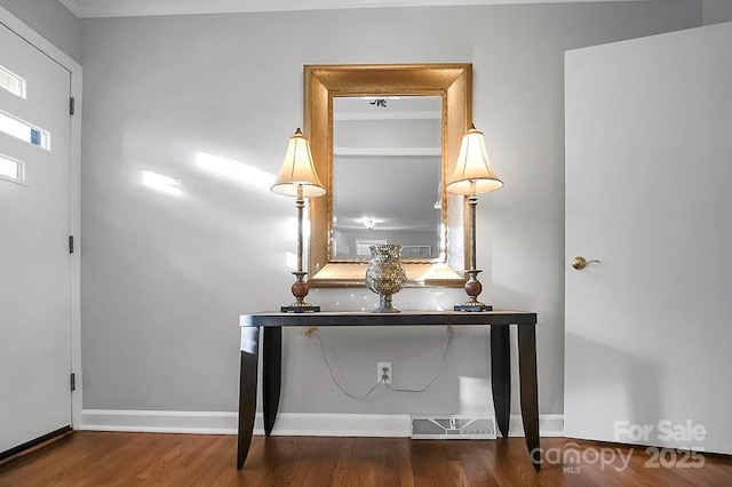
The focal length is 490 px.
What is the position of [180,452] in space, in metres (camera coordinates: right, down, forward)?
(-0.83, 0.93, 2.20)

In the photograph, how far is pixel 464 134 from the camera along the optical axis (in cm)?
245

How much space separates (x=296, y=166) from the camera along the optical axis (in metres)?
2.28

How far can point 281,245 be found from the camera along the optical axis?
2.54 metres

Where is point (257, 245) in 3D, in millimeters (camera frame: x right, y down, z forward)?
(-558, 9, 2555)

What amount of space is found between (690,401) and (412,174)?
5.38 feet

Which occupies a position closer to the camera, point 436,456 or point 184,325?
point 436,456

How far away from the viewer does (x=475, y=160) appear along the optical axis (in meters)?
2.25

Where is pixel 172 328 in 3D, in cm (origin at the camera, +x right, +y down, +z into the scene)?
(-101, 44, 256)

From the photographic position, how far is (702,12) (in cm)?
250

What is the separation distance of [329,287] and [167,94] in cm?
134

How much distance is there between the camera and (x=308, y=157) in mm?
2320

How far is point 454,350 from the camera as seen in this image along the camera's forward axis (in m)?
2.49

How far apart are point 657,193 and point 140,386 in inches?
106

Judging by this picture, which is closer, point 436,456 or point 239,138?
point 436,456

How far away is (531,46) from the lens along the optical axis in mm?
2543

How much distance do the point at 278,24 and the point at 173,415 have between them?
2.10 metres

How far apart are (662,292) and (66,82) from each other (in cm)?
309

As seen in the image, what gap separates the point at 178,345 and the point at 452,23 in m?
2.19

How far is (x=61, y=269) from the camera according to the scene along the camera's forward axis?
2.51 m
